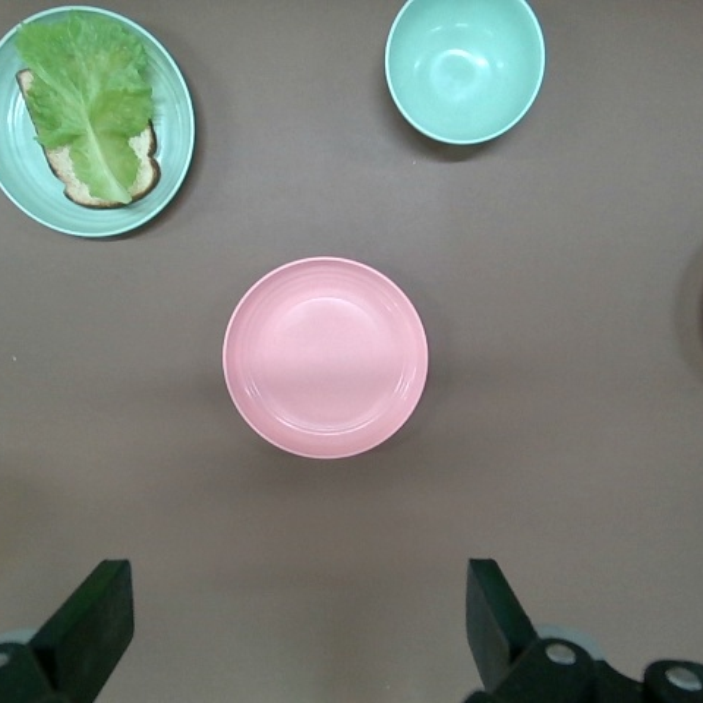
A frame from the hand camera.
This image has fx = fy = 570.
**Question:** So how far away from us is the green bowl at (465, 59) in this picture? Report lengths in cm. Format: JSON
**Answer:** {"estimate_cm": 51.1}

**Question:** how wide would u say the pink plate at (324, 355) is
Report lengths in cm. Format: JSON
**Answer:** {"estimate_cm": 19.8}

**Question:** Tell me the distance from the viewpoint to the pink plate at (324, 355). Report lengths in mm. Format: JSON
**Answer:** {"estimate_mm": 570}

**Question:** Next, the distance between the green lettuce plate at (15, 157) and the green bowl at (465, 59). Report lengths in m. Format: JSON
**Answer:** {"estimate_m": 0.428}

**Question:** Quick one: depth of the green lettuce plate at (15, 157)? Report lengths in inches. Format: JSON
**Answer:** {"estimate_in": 20.9}

